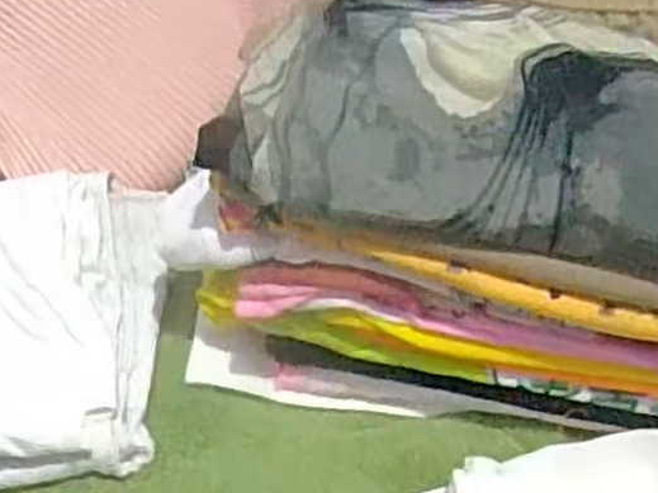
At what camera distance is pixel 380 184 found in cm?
39.8

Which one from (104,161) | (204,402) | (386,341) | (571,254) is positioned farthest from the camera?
(104,161)

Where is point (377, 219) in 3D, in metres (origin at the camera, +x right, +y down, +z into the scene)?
(0.021, -0.012, 0.405)

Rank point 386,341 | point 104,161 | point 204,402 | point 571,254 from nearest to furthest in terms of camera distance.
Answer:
point 571,254 < point 386,341 < point 204,402 < point 104,161

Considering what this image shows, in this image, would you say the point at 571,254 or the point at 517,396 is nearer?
the point at 571,254

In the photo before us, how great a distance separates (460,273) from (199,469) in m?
0.186

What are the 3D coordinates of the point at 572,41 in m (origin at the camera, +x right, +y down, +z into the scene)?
(0.113, -0.096, 0.426)

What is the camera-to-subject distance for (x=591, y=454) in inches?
17.90

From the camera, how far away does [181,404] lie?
523 mm

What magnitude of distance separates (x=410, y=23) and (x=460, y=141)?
6.5 cm

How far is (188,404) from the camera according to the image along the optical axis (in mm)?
522

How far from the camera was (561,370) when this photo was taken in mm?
461

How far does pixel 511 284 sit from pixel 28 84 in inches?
14.03

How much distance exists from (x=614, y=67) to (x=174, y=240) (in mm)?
229

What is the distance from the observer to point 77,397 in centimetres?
49.5

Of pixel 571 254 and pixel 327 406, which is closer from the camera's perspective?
pixel 571 254

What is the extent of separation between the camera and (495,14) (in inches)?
17.28

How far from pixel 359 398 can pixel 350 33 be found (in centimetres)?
20.5

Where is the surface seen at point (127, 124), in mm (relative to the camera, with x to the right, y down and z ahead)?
(-130, -79, 624)

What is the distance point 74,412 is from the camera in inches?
19.24

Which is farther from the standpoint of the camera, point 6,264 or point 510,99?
point 6,264

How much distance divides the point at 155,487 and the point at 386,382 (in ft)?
0.437

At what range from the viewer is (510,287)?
1.371 ft
